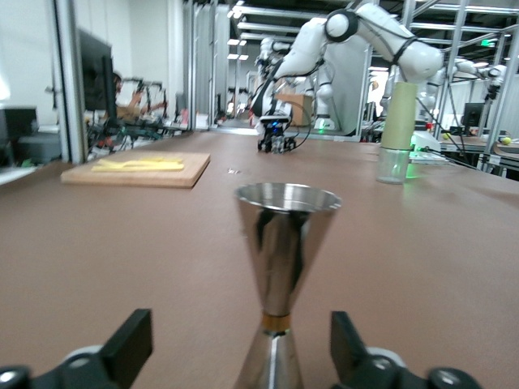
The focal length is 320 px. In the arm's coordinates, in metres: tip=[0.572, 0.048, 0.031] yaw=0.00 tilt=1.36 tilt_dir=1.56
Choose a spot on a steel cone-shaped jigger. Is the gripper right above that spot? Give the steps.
Steel cone-shaped jigger: at (287, 218)
Going straight down, the gripper lands at: (242, 316)
Offset right in the picture ≈ 0.019 m
Offset up in the picture ≈ -0.013 m (as if seen from straight overhead; perspective puts the point's pixel above the landing spot)
Picture right, in the arm's axes = (cos(yaw), sin(yaw)) = (cos(0.00), sin(0.00)) = (1.000, 0.000)
Picture up, in the arm's axes = (-sin(yaw), cos(yaw)) = (0.000, 1.000)
Move = offset right × picture right + offset up × picture up = 0.019 × (1.000, 0.000) + (-0.013) × (0.000, 1.000) = (0.019, -0.013) m
Target = tip + move = (0.572, 0.048) + (0.019, -0.013) = (0.591, 0.035) m
Length of the move = √(0.019² + (-0.013)²) = 0.023 m
Lined up (within 0.02 m)? 0.023 ≥ 0.02, so no
